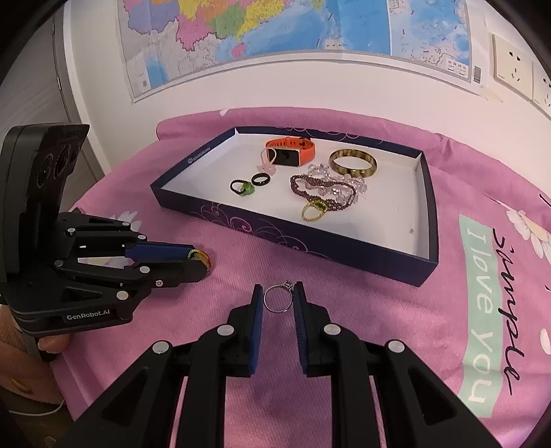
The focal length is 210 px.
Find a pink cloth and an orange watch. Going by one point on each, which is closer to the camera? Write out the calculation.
Pink cloth: pixel (278, 408), depth ≈ 9.2 cm
Orange watch: pixel (289, 151), depth ≈ 24.1 cm
Compare the depths: 9.2 < 24.1
Answer: pink cloth
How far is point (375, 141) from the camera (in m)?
0.234
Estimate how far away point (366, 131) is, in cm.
28.4
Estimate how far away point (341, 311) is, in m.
0.130
